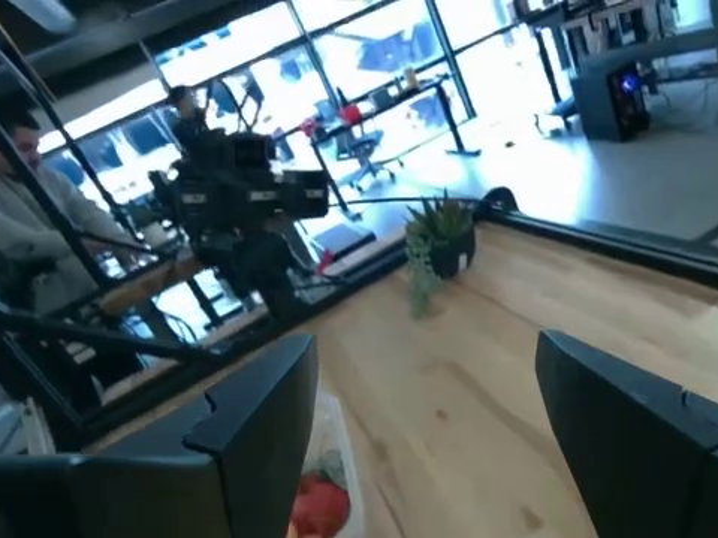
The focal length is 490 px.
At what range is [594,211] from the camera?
2834 millimetres

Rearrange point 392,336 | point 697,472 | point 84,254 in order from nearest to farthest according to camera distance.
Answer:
1. point 697,472
2. point 392,336
3. point 84,254

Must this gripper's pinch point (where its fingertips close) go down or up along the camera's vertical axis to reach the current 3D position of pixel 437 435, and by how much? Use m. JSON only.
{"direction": "down", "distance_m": 0.135}

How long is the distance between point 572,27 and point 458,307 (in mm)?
4158

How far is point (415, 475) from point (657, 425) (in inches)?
14.91

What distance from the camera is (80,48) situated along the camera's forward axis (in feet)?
12.91

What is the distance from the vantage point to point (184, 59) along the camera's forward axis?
13.890 feet

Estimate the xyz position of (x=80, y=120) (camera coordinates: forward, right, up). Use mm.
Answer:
(4053, -2230, 1195)

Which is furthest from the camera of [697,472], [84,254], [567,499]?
[84,254]

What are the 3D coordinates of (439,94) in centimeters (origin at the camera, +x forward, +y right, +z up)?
(464.8, 77.8, 168.2)

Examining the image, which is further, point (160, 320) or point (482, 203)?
point (160, 320)

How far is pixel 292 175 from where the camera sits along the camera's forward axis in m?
0.62

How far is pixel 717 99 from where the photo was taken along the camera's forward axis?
3.36 m

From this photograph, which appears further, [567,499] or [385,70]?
[385,70]

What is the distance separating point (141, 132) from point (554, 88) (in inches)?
142.14

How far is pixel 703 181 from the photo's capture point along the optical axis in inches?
100.27

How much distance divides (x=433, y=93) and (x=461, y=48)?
1.621ft

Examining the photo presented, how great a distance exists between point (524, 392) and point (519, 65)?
15.936 feet

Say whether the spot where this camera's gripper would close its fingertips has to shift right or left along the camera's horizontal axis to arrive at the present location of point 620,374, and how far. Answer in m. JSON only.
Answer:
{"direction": "right", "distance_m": 0.026}

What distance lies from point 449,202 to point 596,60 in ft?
12.08

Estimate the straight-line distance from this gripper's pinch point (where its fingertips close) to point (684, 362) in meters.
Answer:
0.38

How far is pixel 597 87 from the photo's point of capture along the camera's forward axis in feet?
11.60

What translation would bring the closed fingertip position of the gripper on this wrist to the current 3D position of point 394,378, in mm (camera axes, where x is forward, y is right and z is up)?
(450, 23, -108)

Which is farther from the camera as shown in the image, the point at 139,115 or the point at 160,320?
the point at 139,115

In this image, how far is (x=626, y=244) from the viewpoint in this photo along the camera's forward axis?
56.3 centimetres

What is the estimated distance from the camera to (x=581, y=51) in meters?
3.90

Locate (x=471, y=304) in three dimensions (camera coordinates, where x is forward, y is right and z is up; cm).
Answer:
(62.9, 14.9, -4.6)
